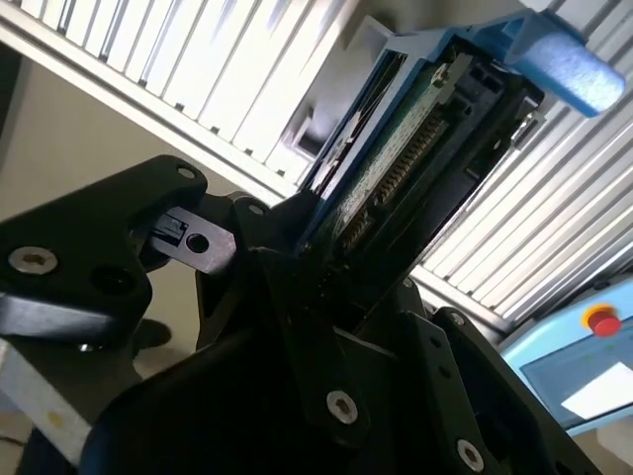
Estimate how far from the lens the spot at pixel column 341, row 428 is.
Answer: 6 centimetres
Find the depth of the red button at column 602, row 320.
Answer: 44 centimetres
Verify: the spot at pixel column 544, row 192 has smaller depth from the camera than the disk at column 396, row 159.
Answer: No
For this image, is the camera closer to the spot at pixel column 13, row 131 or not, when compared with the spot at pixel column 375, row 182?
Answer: No
